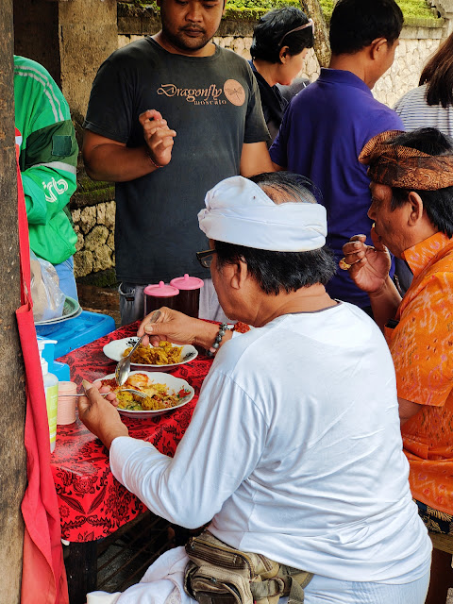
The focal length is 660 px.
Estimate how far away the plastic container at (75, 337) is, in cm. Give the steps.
Opposite edges: (46, 338), (112, 317)
Actual size ≈ 27.2 cm
Size in the image = sqrt((112 - 46)^2 + (338 - 317)^2) = 69 px
Depth = focal length * actual size / size in the image = 660 * 27.2 / 69 = 260.2 cm
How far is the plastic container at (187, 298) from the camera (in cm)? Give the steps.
Opposite edges: (187, 274), (187, 315)
Actual size ≈ 16.5 cm
Size in the image = 315 - 274 = 41 px
Depth = focal length * actual size / size in the image = 660 * 16.5 / 41 = 265.6 cm
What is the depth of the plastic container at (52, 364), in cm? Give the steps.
Opposite edges: (41, 336), (63, 381)
Actual size ≈ 14.1 cm
Size in the image = sqrt((63 - 41)^2 + (381 - 336)^2) = 50 px
Depth = focal length * actual size / size in the image = 660 * 14.1 / 50 = 186.1 cm
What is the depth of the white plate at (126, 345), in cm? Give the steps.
Opposite edges: (103, 346), (193, 360)
Actual size ≈ 32.8 cm
Size in the image = sqrt((193 - 103)^2 + (360 - 346)^2) = 91 px
Depth = focal length * actual size / size in the image = 660 * 32.8 / 91 = 237.9 cm
